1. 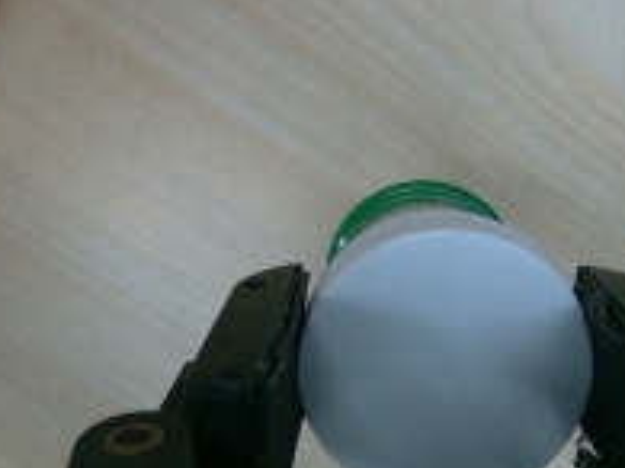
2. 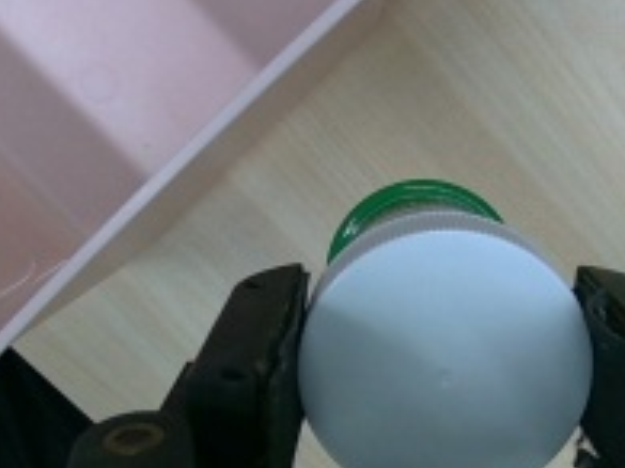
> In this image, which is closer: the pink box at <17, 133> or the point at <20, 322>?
The point at <20, 322>.
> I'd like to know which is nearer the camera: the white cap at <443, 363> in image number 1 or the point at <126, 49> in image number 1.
The white cap at <443, 363> in image number 1.
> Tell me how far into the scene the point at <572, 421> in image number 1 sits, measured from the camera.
About 8.6 cm.
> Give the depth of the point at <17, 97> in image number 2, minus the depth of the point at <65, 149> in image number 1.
8.0 cm.
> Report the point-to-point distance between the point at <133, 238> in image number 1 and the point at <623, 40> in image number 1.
About 12.7 cm.
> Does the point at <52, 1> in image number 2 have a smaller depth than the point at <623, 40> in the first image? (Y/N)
N.
